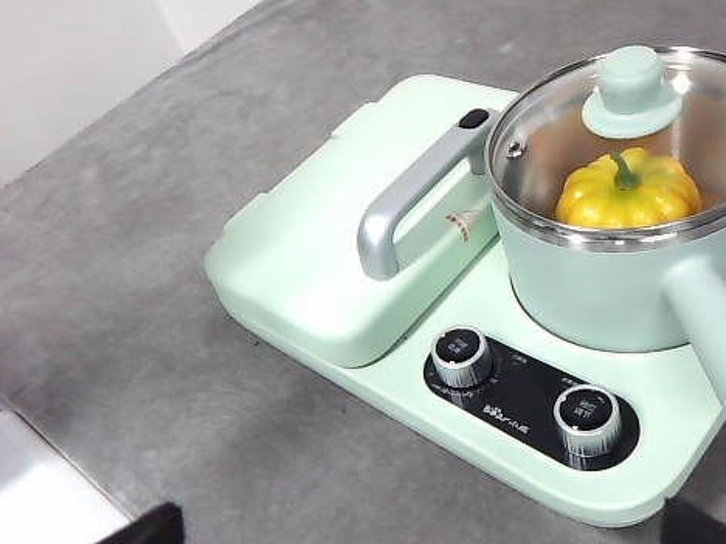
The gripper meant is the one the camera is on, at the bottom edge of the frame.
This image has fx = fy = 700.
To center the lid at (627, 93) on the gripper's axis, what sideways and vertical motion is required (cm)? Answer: Right: 9.8 centimetres, then up: 6.8 centimetres
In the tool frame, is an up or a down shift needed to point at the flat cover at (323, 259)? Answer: Down
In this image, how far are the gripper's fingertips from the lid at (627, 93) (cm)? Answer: ~27.8 centimetres
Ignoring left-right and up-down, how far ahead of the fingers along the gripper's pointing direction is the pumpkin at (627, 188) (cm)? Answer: ~30.7 centimetres
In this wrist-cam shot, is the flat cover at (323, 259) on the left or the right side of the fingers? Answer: Left
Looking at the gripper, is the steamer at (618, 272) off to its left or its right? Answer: Right
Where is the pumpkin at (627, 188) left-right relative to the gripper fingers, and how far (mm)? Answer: Right: 119 millimetres
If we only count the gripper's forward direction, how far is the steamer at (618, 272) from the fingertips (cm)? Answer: ~23.4 centimetres
